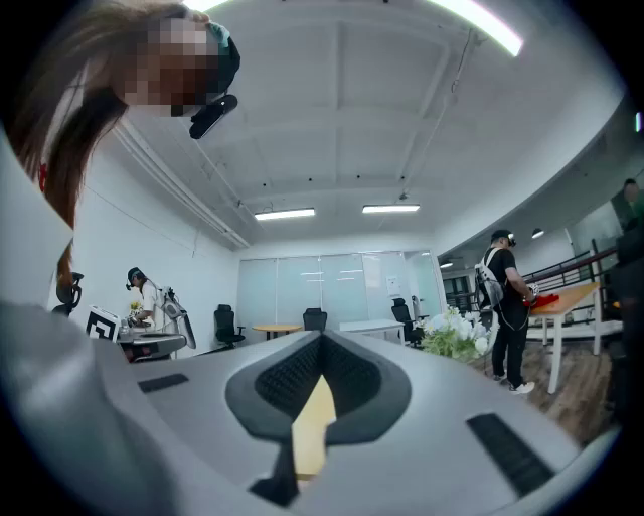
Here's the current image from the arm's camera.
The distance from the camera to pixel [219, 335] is 8.8 ft.
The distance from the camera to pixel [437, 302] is 10.5 ft.
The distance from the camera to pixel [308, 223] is 13.2 ft.
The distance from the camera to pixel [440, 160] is 7.8 ft.
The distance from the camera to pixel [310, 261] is 12.0 ft.
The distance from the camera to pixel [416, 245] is 11.8 ft.
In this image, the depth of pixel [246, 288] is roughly 11.6 ft.
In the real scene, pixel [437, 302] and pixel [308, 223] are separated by 13.0 ft, point to point.
